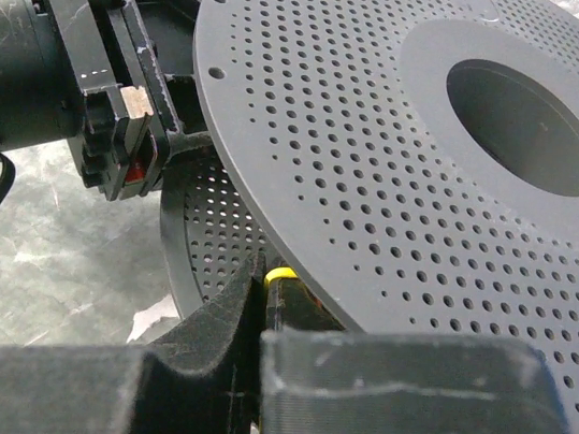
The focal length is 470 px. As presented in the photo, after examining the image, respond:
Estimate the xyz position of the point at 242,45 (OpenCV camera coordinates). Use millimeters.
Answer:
(-12, -44, 118)

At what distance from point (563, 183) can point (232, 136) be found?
11.5cm

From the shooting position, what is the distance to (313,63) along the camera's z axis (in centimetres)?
12.3

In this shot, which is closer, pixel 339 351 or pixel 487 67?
pixel 339 351

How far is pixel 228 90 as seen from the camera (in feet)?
0.353

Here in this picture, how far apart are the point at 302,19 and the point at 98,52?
0.058 meters

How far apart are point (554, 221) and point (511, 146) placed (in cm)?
5.8

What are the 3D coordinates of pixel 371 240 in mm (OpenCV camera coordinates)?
(17, 5, 96)

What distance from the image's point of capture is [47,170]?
28.4cm

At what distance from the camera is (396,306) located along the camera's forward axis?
88mm

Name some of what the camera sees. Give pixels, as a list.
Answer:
- yellow strand [279,274]

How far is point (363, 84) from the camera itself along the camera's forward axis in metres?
0.125

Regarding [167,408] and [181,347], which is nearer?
[167,408]

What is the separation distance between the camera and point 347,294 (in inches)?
3.37

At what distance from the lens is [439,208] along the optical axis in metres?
0.108

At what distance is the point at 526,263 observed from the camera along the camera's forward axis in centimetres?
10.8

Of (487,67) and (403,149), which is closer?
(403,149)

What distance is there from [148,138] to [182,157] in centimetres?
1.3
